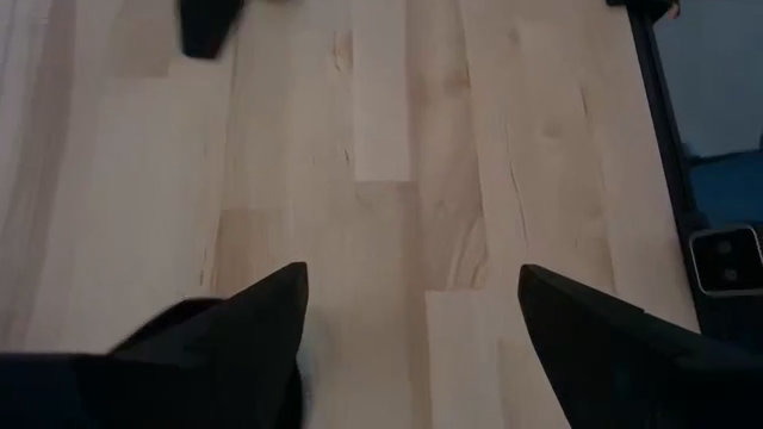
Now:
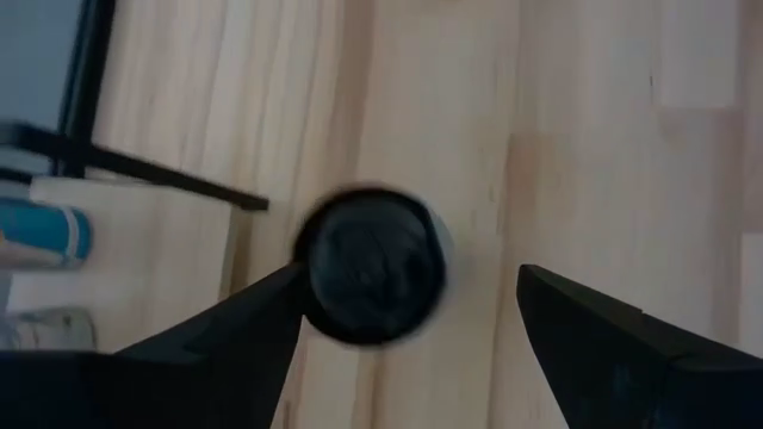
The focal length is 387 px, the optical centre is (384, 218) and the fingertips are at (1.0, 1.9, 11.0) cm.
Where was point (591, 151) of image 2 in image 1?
[298, 223]
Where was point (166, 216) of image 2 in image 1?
out of view
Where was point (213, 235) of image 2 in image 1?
out of view
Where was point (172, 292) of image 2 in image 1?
out of view
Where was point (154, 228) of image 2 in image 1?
out of view
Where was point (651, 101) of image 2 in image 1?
[347, 175]
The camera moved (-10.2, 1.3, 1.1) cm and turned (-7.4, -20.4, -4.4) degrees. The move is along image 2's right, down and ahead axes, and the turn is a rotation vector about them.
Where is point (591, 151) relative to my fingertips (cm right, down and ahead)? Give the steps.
Same point in image 1: (298, 223)
Lens distortion: small
Corrected for the turn = (298, 223) rotated by (7.4, 20.4, 4.4) degrees = (439, 171)
Parallax in x = 439 - 591 = -152 px
Pixels from centre = 439 - 384 = 55 px
Depth = (focal length · move right - pixels from centre · move ahead) / parallax = (387 · (-10.2) - 55 · 1.1) / (-152) = (-3947.4 - 60.5) / (-152) = -4007.9 / (-152) = 26.4 cm
Right of the camera ≈ 14.3 cm
Down from the camera ≈ -4.6 cm
Offset = (right, down, depth) - fingertips = (14.3, -4.6, 26.4) - (1.0, 1.9, 11.0) = (13.3, -6.5, 15.4) cm
Between the fingers? no
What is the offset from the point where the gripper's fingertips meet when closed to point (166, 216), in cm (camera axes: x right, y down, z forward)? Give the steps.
Same point in image 1: out of view, so can't triangulate
Estimated depth ≈ 28.4 cm
Right of the camera = (x - centre x) · depth / focal length = (166 - 384) · 28.4 / 387 = -16.0 cm
Down from the camera = (y - centre y) · depth / focal length = (216 - 218) · 28.4 / 387 = -0.1 cm
Offset = (right, down, depth) - fingertips = (-16.0, -0.1, 28.4) - (1.0, 1.9, 11.0) = (-17.0, -2.0, 17.4) cm
Between the fingers? no
